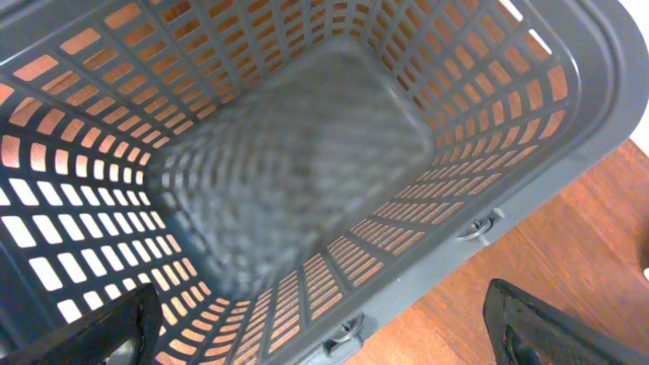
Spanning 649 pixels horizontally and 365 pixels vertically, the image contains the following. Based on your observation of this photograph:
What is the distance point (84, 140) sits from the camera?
0.33 metres

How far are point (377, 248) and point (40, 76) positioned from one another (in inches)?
11.60

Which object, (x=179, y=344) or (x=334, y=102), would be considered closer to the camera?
(x=179, y=344)

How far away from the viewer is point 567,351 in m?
0.07

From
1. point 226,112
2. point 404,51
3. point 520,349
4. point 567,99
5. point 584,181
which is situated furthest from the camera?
point 584,181

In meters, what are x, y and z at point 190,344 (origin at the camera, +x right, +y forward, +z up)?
(-0.121, 0.290, -0.143)

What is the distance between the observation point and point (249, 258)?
0.43m

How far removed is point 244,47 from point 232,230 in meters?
0.23

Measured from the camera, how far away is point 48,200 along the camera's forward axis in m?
0.27

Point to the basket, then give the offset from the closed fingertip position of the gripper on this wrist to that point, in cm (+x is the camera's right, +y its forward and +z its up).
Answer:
(303, 173), offset (-3.0, 35.6, 4.7)

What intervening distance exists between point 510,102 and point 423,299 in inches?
11.27

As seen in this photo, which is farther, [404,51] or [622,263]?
[622,263]

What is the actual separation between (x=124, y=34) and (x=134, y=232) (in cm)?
19.7

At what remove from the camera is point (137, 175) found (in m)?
0.41

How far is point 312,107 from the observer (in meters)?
0.46

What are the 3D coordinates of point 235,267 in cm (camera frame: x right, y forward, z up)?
(-11.9, 43.3, -11.0)

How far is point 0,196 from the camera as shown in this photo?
0.24m

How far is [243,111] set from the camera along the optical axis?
45.4 centimetres
